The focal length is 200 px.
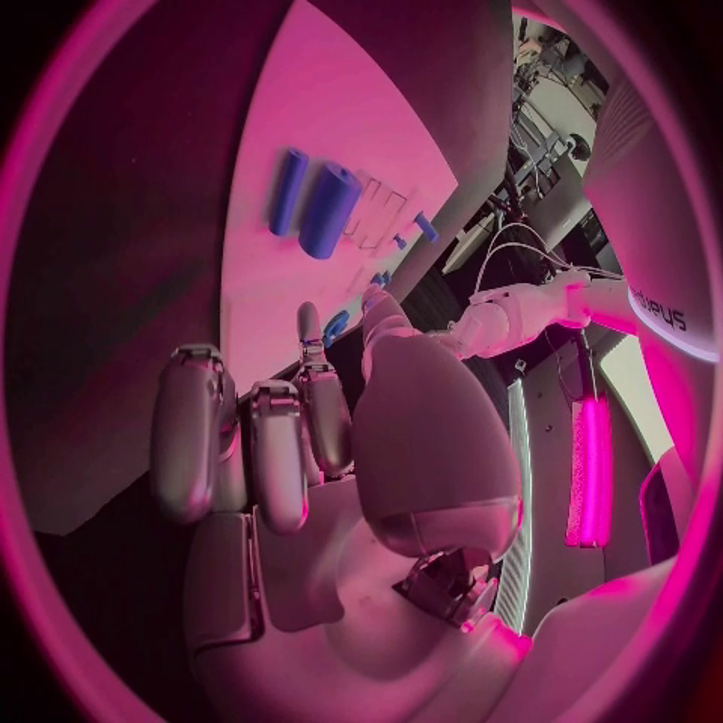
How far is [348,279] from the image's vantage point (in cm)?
31.1

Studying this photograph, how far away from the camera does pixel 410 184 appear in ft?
0.710

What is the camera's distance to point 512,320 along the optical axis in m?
0.335

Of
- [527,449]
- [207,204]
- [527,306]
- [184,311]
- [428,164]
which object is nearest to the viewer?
[207,204]

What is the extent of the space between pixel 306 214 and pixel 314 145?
0.166ft

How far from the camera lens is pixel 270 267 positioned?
171mm

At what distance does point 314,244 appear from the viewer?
0.153m

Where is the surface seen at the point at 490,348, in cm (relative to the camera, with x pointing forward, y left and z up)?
(33.4, -25.5, 1.8)

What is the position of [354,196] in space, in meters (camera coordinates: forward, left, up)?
(0.132, 0.001, 0.098)

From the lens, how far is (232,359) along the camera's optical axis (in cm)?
23.1

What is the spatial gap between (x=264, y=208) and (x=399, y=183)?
164 millimetres

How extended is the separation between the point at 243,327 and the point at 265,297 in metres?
0.040

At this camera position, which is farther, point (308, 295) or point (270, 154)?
point (308, 295)

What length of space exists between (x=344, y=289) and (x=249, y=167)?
0.794 ft

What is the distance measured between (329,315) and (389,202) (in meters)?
0.208

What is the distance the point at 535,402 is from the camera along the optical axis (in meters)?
1.981

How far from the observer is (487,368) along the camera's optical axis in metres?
2.293

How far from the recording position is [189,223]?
8.8 cm

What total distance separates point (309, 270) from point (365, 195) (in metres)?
0.092

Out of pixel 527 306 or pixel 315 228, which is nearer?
pixel 315 228

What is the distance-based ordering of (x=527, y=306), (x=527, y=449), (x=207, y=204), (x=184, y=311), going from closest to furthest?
(x=207, y=204) → (x=184, y=311) → (x=527, y=306) → (x=527, y=449)

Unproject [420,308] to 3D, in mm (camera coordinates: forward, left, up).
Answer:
(1700, -572, 369)
